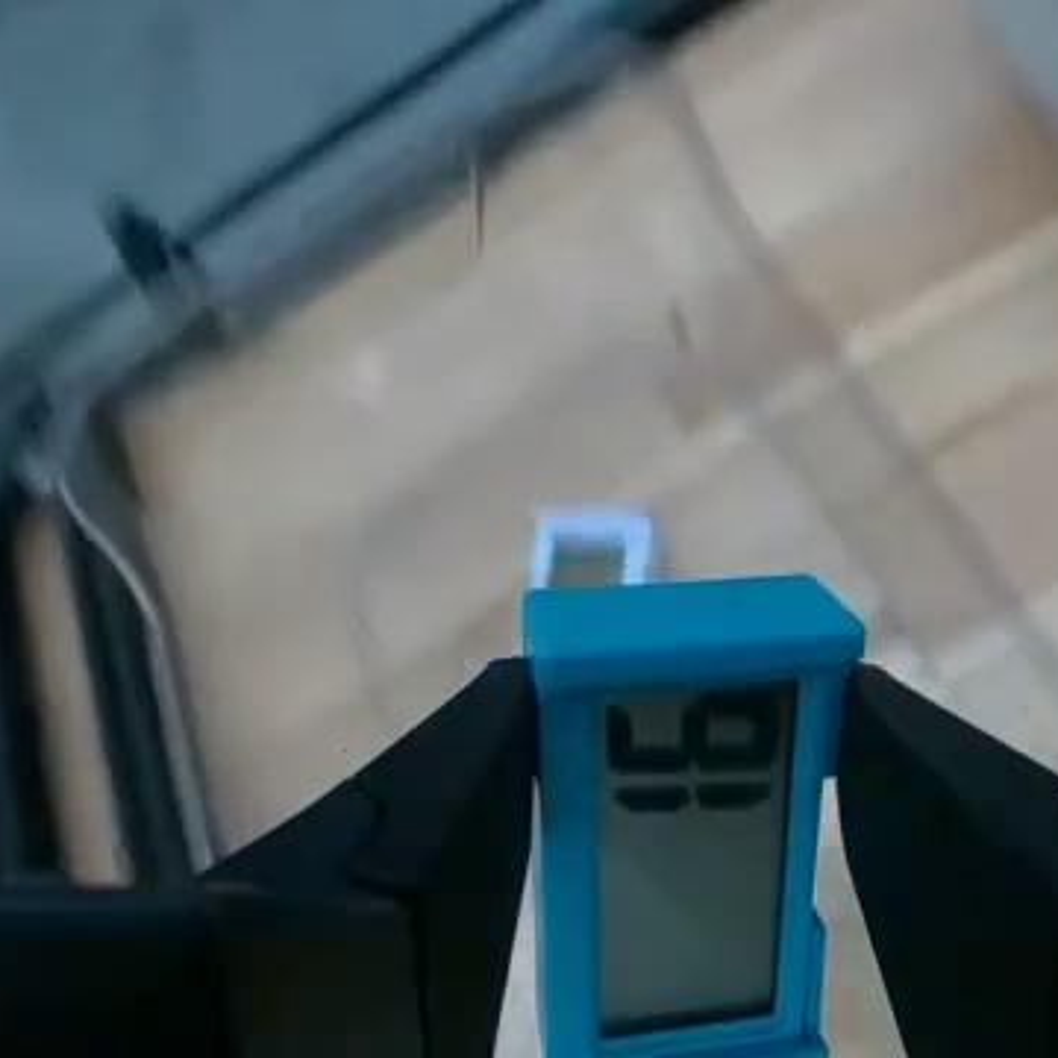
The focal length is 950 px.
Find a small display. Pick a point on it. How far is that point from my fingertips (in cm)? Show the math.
Where the fingertips would meet: at (678, 704), depth ≈ 11.0 cm
Small display: at (695, 812), depth ≈ 10.7 cm
Forward = object depth − fingertip depth = 10.7 − 11.0 = -0.3 cm
Right of the fingertips ≈ 0.2 cm
Down from the fingertips ≈ 1.2 cm
Total distance = √(forward² + right² + down²) = √((-0.3)² + 0.2² + 1.2²) = 1.3 cm
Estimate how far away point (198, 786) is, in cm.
31.2
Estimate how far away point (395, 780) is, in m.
0.075
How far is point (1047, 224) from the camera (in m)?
0.285
